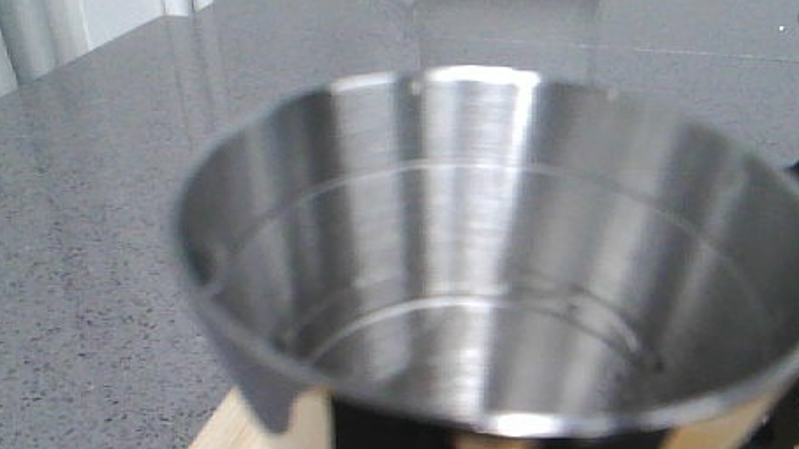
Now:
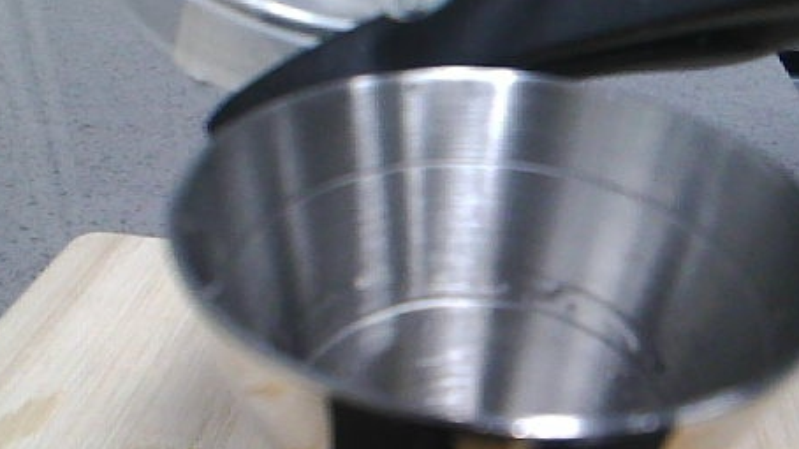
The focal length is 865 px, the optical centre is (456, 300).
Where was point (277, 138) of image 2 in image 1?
moved
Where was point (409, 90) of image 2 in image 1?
moved
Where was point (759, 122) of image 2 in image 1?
out of view
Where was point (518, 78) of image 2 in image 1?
moved
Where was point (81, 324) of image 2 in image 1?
hidden
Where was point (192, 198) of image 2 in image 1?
on the gripper
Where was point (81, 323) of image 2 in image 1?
hidden
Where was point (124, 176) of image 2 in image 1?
hidden
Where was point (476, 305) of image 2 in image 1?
moved
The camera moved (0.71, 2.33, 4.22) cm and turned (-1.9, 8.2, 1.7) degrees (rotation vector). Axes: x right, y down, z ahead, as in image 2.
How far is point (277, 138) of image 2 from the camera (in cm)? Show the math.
Match in image 1: it moved, so can't triangulate
Depth ≈ 7.3 cm
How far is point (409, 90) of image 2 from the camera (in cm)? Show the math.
Match in image 1: it moved, so can't triangulate
Depth ≈ 7.9 cm
